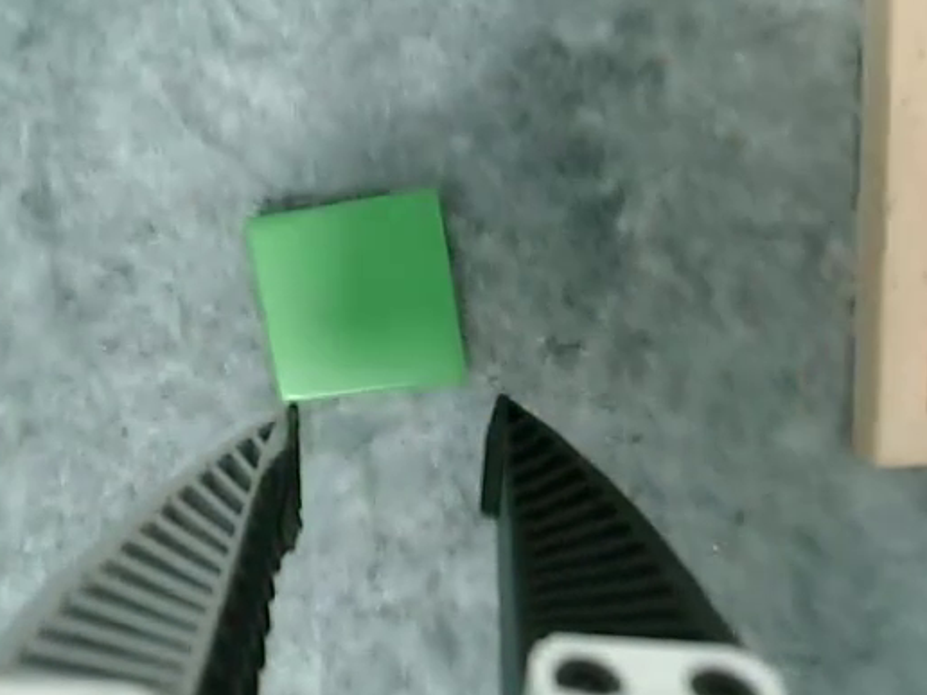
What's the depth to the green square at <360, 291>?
14.4cm
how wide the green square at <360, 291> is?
3.5cm
